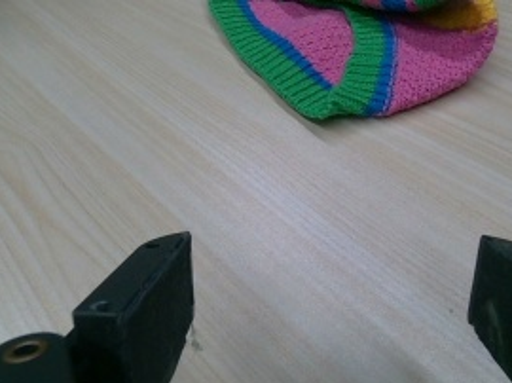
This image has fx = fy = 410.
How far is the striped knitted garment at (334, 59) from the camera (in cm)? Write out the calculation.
True span ≈ 11.6 cm
Opposite edges: (243, 59), (484, 59)
Span in the image = 484 - 243 = 241 px
Distance from the camera = focal length · true span / span in the image = 410 · 11.6 / 241 = 19.7 cm
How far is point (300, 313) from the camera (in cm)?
13.6
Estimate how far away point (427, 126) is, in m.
0.180
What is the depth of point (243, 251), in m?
0.151
